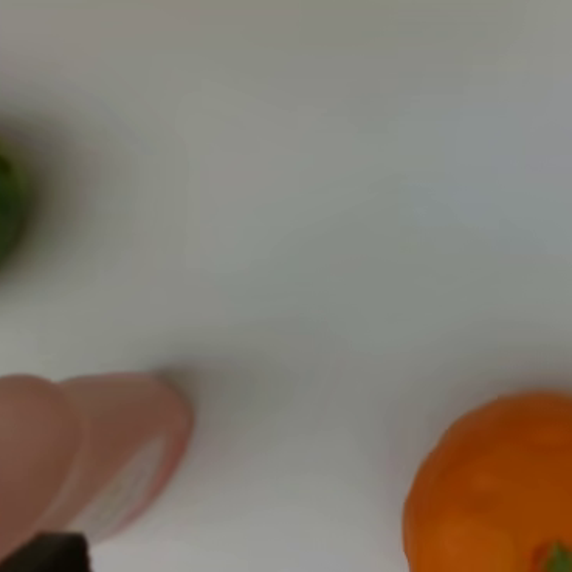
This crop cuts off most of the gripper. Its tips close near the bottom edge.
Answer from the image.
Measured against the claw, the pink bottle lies left.
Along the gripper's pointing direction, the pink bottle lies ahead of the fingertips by 2.9in.
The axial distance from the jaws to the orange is 3.4in.
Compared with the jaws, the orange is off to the right.
